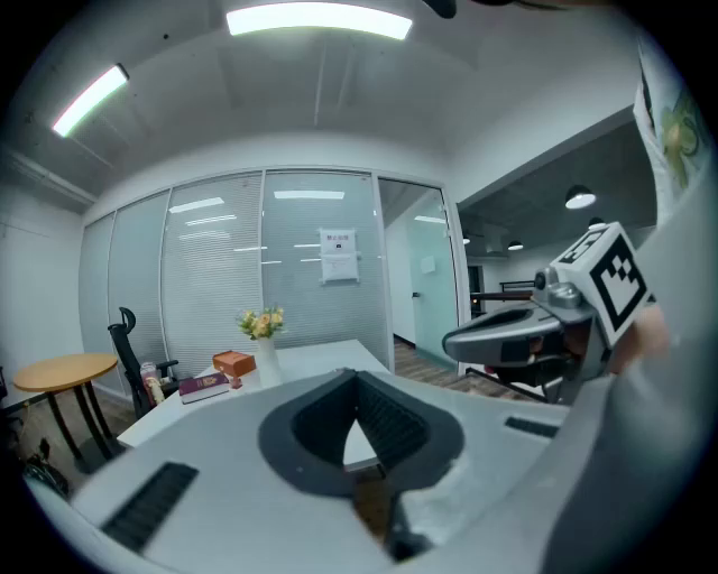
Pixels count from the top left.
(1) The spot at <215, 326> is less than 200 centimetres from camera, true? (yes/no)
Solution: yes
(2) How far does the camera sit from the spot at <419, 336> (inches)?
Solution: 101.4 inches
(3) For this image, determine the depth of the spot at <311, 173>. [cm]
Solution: 145.4 centimetres
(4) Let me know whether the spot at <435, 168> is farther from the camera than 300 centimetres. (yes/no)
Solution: no
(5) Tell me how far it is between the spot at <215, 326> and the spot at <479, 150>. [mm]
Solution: 3201 millimetres
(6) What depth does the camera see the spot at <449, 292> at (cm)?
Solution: 195.6 centimetres
